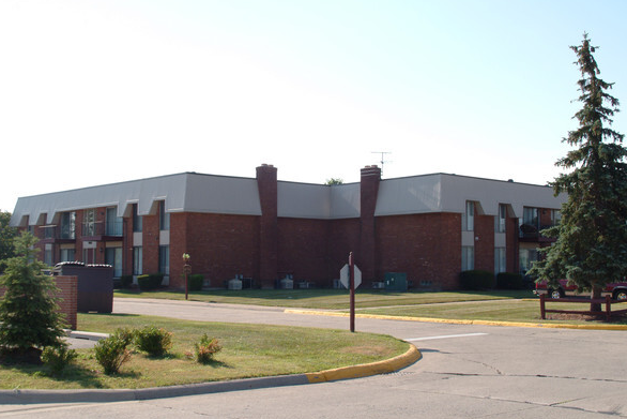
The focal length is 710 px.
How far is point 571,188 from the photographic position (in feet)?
78.5

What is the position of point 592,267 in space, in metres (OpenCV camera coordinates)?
(8.98, 1.86, 22.73)

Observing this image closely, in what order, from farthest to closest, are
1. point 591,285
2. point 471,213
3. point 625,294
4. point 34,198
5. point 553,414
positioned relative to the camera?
point 34,198, point 471,213, point 625,294, point 591,285, point 553,414

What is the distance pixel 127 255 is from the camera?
50119mm

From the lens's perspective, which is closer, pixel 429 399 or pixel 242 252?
pixel 429 399

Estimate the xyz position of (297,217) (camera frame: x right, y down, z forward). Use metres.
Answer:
(-1.05, 0.51, 48.30)

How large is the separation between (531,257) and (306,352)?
127 ft

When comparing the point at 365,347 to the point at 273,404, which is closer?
the point at 273,404

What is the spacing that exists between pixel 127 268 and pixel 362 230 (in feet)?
55.2

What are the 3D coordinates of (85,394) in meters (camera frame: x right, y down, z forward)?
(-3.03, 2.45, 9.45)

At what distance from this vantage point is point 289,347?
1438cm

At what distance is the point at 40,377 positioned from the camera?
1035 cm

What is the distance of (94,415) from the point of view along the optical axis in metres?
8.49

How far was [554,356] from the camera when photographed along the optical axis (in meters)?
14.2

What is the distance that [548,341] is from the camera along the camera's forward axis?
55.8ft

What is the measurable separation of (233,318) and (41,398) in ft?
50.6

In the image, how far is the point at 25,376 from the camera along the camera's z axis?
34.1 ft

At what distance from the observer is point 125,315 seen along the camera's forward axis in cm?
2349

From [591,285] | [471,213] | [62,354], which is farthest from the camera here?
[471,213]

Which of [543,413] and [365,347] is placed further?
[365,347]

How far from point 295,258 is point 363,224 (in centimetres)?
564

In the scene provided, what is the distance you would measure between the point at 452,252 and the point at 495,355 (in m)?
28.9

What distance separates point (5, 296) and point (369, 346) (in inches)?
274
